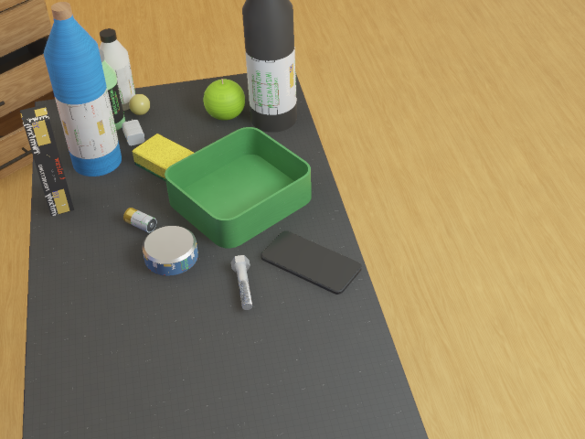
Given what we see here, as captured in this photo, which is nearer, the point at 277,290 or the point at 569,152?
the point at 277,290

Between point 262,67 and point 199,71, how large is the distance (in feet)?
4.668

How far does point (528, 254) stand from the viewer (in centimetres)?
223.2

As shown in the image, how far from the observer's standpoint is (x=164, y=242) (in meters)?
1.361

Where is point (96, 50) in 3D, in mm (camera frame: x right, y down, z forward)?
(-318, -274, 1409)

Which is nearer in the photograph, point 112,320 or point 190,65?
point 112,320

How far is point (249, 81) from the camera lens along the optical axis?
1.574m

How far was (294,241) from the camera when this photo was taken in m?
1.391

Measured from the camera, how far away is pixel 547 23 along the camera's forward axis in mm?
3059

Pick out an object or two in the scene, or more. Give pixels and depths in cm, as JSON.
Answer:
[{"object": "battery", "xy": [140, 219], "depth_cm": 141.9}, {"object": "can", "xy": [170, 251], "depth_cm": 134.7}]

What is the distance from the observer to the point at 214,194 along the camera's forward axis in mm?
1491

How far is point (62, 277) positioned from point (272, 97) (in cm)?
49.4

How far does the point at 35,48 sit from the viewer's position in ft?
8.915

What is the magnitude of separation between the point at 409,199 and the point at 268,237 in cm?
105.6

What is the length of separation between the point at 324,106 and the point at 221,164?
1.246 m

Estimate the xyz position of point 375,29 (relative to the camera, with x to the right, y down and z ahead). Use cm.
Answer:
(29.2, -67.0, 306.6)

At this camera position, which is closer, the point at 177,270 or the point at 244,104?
the point at 177,270

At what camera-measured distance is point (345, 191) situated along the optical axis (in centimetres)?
243.5
